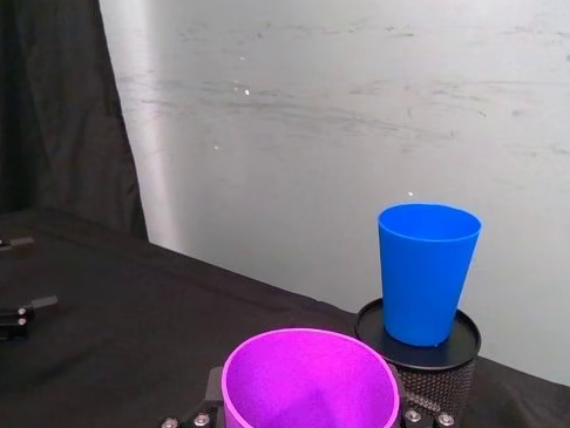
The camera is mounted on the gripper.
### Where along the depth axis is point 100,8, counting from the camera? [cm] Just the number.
93.9

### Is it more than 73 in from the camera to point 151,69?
no

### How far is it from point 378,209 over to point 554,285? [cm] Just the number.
28.1

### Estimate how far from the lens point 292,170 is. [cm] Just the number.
85.7

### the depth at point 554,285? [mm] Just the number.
668

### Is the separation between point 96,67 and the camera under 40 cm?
no

